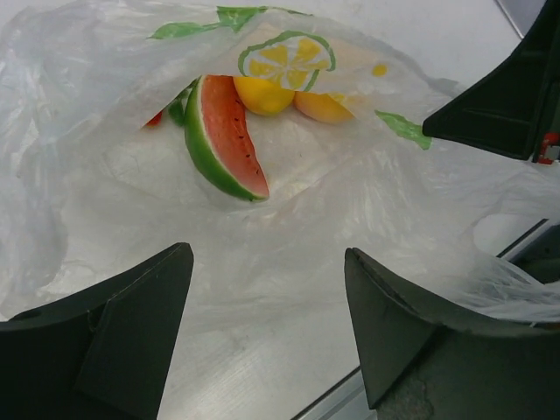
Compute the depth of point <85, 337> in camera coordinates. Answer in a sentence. Point <85, 337> is at a depth of 70 mm.
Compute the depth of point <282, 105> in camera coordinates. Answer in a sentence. Point <282, 105> is at a depth of 360 mm.
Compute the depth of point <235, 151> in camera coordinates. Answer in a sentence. Point <235, 151> is at a depth of 344 mm.
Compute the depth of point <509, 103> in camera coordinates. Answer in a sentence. Point <509, 103> is at a depth of 224 mm.
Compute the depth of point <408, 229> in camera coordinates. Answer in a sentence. Point <408, 229> is at a depth of 399 mm.
